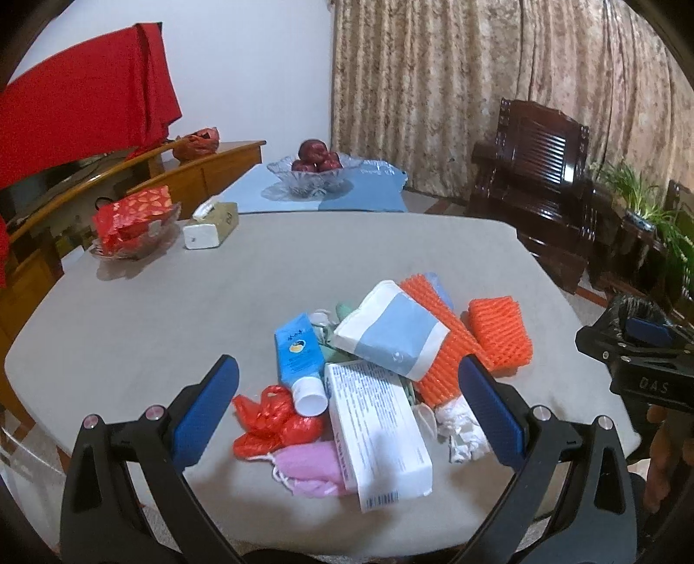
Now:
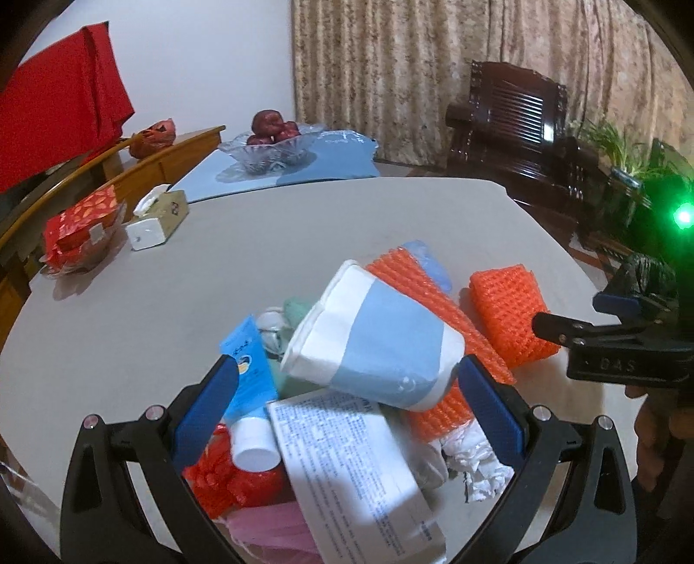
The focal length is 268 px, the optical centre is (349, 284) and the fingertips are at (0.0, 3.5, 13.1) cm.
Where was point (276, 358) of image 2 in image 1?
[323, 344]
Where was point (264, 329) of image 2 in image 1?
[314, 324]
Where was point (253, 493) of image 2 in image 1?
[301, 433]
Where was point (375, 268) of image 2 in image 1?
[401, 286]
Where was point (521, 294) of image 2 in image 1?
[505, 318]
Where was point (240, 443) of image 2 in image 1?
[303, 391]
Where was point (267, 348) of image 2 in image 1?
[317, 337]
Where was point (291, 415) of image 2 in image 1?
[342, 372]
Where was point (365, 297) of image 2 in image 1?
[391, 301]
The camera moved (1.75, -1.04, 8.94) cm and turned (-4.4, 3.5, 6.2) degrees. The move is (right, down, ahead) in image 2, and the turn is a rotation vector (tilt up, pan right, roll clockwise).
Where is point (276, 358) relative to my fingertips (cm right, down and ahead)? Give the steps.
Same point in image 1: (323, 344)
Lens distortion: too large to triangulate
Estimated depth ≈ 19.0 cm
Right of the camera ≈ -5.5 cm
Down from the camera ≈ 5.5 cm
Offset = (right, down, depth) − fingertips = (-5.5, 5.5, 19.0) − (0.0, 3.5, 13.1) = (-5.5, 2.0, 5.9) cm
Between the fingers? no
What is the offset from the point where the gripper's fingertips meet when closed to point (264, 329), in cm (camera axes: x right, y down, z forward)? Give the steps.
Same point in image 1: (314, 324)
Lens distortion: too large to triangulate
Estimated depth ≈ 21.6 cm
Right of the camera ≈ -7.2 cm
Down from the camera ≈ 3.8 cm
Offset = (right, down, depth) − fingertips = (-7.2, 3.8, 21.6) − (0.0, 3.5, 13.1) = (-7.2, 0.3, 8.5) cm
Between the fingers? no
